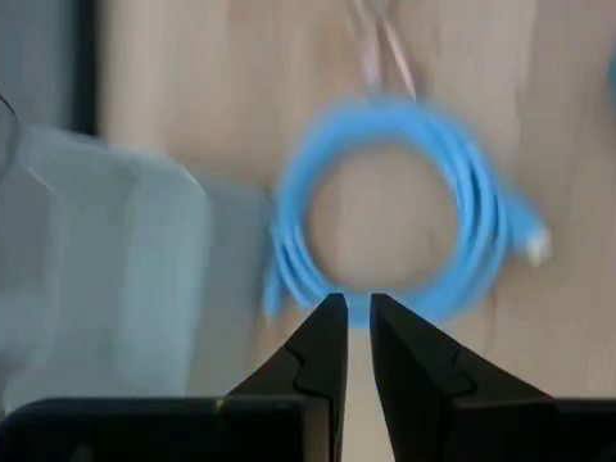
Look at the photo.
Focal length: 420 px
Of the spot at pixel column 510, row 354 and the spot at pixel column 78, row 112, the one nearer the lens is the spot at pixel column 510, row 354.
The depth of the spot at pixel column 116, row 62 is 312 mm.
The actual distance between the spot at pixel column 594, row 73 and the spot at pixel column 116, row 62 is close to 307 mm.
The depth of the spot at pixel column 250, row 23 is 264 mm.
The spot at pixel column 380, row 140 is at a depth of 236 mm.
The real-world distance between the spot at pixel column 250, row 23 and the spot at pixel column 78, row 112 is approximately 154 mm.
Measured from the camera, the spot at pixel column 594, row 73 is 192 mm away.
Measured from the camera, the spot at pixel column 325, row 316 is 90 mm away.
